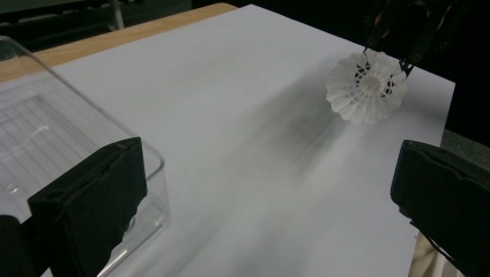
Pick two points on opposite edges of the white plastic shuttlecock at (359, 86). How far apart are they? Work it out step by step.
True size: about 7.4 cm
Edges: (326, 86), (406, 86)
Apparent size = 406 - 326 = 80 px
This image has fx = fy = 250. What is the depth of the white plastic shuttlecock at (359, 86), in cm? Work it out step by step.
Distance = focal length * true size / apparent size = 250 * 7.4 / 80 = 23.1 cm
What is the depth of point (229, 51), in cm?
46.5
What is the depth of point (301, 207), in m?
0.252
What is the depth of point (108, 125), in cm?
20.7
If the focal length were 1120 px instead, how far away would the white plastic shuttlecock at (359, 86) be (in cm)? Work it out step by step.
Distance = focal length * true size / apparent size = 1120 * 7.4 / 80 = 103.6 cm
